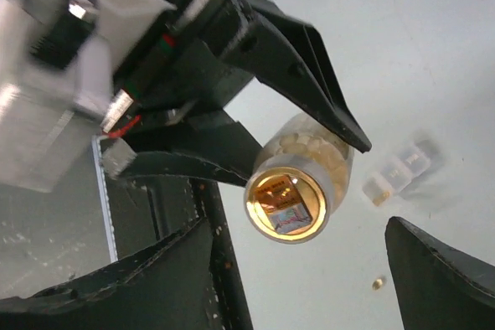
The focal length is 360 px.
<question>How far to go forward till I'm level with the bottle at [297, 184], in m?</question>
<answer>0.018 metres forward.</answer>
